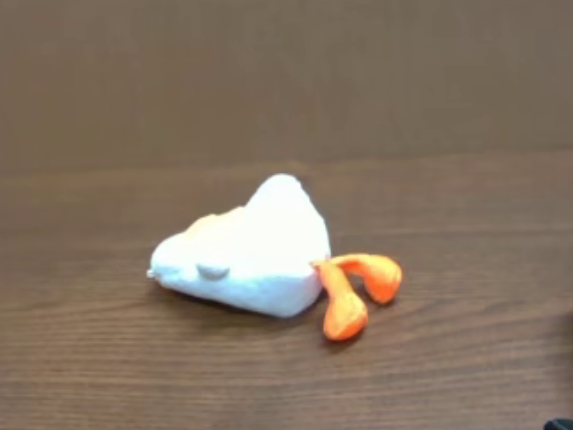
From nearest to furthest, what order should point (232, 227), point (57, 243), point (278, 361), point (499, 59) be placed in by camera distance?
point (278, 361)
point (232, 227)
point (57, 243)
point (499, 59)

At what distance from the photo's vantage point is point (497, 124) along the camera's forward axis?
1.938 ft

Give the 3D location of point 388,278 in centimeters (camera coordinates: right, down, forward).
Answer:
(6.7, 4.2, 38.3)

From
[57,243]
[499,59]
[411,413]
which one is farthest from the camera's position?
[499,59]

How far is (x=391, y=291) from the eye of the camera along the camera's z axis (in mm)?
385

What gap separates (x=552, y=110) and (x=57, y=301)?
49.1 cm

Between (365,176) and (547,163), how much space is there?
0.574ft

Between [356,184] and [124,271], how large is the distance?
235 mm

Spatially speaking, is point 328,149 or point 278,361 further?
point 328,149

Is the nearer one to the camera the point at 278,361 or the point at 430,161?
the point at 278,361

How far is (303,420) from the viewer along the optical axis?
1.012ft

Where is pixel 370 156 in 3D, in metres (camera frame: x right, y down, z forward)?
(0.088, -0.061, 0.617)

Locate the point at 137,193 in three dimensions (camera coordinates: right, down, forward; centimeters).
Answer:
(-15.4, -2.2, 58.5)

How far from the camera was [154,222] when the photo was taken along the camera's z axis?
0.53 meters

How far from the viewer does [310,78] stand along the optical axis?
0.58m

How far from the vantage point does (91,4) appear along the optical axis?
0.56 m

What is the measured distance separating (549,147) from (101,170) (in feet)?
1.57

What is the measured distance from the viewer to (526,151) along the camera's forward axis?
59.7cm

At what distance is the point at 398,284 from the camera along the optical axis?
386 mm

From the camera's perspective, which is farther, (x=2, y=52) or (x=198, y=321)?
(x=2, y=52)

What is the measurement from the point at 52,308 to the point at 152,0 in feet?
1.02

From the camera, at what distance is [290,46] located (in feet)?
1.86

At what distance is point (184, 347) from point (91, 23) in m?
0.37
